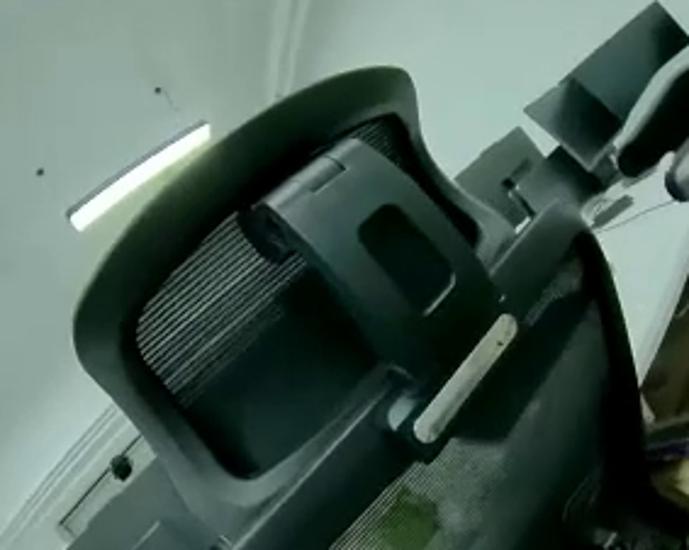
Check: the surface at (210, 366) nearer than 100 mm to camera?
no
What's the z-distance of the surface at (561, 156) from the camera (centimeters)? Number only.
130.3
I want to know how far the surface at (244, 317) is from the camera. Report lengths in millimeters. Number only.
217
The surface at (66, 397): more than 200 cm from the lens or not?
yes
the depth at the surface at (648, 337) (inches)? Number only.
18.3
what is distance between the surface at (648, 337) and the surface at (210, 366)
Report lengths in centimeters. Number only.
60.9
